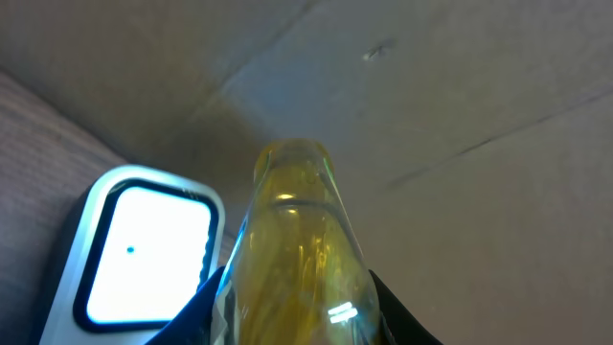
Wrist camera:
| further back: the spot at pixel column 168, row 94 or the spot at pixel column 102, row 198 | The spot at pixel column 168, row 94 |
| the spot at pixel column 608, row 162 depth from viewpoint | 20.1 cm |
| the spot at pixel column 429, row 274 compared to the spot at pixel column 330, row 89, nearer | The spot at pixel column 330, row 89 |
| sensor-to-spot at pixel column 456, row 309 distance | 36.3 cm |
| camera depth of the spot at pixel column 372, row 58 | 18.6 cm |
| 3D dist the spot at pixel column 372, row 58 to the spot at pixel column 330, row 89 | 3.3 cm |
